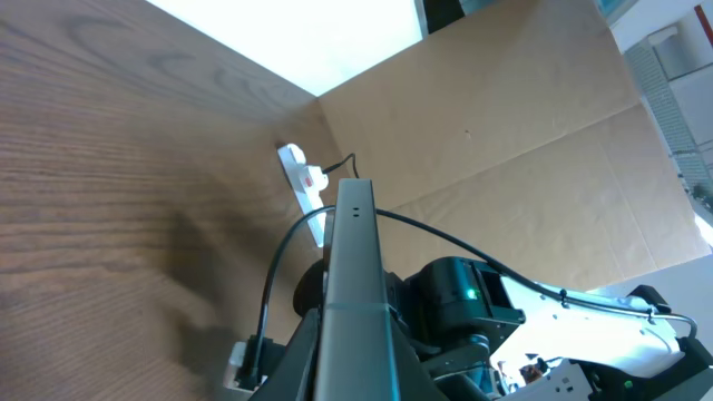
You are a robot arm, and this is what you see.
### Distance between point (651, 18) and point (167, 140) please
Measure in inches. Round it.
approximately 121 inches

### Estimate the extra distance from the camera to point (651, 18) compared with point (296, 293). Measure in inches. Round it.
approximately 80 inches

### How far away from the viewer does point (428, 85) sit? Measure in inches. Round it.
approximately 41 inches

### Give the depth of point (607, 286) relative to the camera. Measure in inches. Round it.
approximately 37 inches

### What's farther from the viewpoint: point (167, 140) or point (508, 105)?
point (508, 105)

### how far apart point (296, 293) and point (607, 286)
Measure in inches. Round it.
approximately 38 inches

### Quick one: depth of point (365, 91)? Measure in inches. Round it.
approximately 43 inches

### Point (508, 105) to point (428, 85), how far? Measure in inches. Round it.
approximately 9 inches

